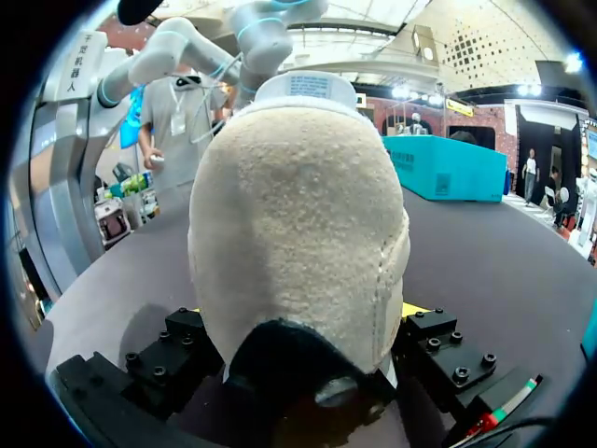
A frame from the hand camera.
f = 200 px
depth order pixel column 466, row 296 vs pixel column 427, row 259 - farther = pixel column 427, row 259
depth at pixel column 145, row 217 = 1.527 m
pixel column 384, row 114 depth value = 4.425 m
